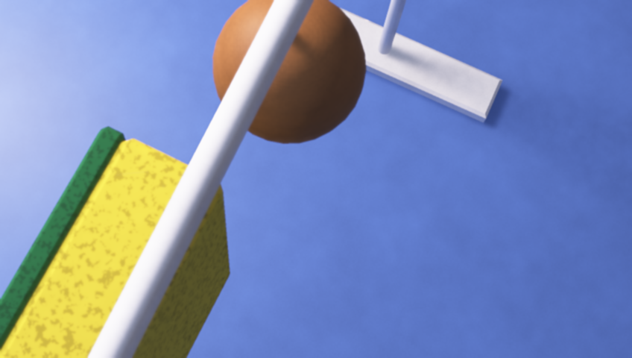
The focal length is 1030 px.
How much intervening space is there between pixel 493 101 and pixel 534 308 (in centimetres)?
13.7

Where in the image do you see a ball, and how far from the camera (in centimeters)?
(304, 75), 26.7 centimeters

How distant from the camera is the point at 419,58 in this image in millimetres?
681

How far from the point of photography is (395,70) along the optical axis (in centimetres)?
67.8

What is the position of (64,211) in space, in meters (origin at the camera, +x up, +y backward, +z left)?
(-0.008, -0.247, 0.060)

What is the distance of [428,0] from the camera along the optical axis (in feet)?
2.320

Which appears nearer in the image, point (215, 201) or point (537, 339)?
point (215, 201)

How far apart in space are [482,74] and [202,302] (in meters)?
0.407

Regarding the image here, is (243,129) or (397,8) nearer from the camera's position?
(243,129)

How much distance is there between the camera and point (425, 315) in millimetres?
645

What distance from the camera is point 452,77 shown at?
2.227 feet

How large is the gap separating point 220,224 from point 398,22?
0.382 meters

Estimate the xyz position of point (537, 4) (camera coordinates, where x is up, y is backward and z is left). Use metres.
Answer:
(0.120, -0.711, -0.153)

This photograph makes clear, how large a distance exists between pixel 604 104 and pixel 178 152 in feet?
0.940

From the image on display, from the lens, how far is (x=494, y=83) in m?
0.679

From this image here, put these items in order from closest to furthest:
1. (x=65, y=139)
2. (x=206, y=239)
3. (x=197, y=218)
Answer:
(x=197, y=218)
(x=206, y=239)
(x=65, y=139)

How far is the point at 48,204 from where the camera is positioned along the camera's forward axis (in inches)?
25.62

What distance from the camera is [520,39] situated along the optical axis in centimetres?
70.3
